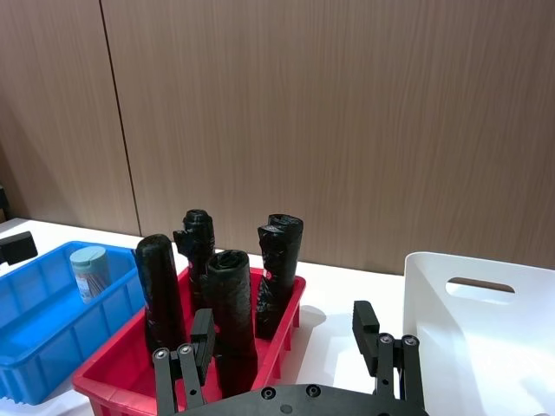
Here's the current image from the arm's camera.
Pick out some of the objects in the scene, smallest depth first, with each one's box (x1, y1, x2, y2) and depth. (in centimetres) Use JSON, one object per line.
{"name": "black plastic bag roll", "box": [204, 250, 258, 398], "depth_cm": 32.6}
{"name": "black plastic bag roll", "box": [134, 234, 186, 354], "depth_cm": 36.2}
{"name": "red plastic bin", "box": [73, 268, 305, 416], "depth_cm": 36.7}
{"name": "black plastic bag roll", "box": [256, 214, 304, 340], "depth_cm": 42.0}
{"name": "white plastic bin", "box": [403, 252, 555, 416], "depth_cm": 44.7}
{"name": "black plastic bag roll", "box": [173, 210, 214, 312], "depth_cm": 45.0}
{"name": "blue plastic bin", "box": [0, 242, 144, 405], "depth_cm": 47.5}
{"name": "cylindrical container", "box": [69, 246, 111, 303], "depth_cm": 49.7}

